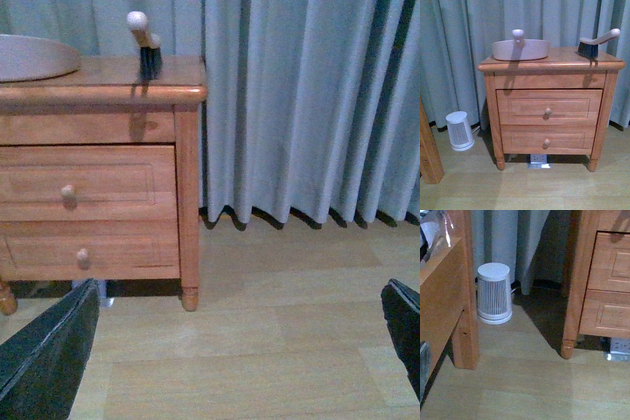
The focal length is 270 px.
The range from the camera to point <587, 363> is 32.8 in.
The distance between the lens and point <511, 255> is 38.6 in.
The camera's distance to point <449, 219> comes out to 20.2 in.
Between point <605, 317> and point <491, 220>, the one that lies farther from the camera is point <491, 220>.
